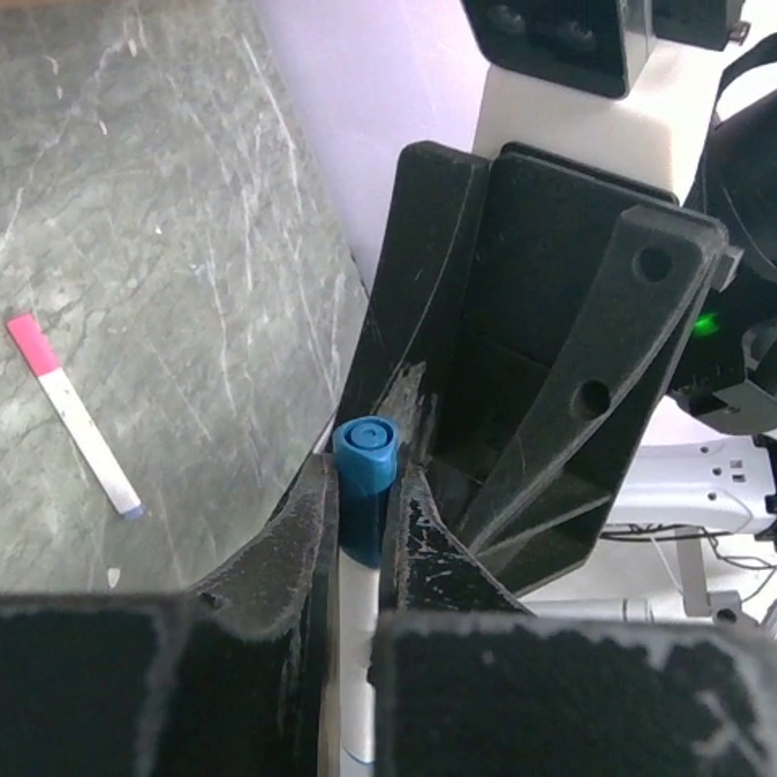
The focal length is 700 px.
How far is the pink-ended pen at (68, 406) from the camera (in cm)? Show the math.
Physical span ~ 12.1 cm
Opposite edges: (17, 317), (133, 517)
Apparent span = sqrt((133 - 17)**2 + (517 - 317)**2) = 231 px
Depth = focal length * physical span / apparent span = 700 * 12.1 / 231 = 36.7 cm
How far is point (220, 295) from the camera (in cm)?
50.2
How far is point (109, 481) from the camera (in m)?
0.374
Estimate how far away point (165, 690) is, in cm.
3.4
